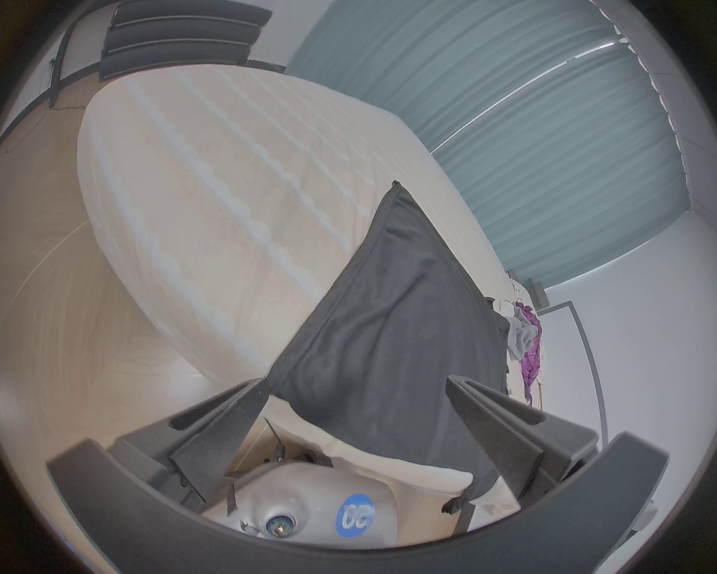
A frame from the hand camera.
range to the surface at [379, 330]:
20 centimeters
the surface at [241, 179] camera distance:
16 centimeters
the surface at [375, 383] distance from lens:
17 centimeters
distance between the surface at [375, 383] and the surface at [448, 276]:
28 centimeters
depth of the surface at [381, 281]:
22 centimeters
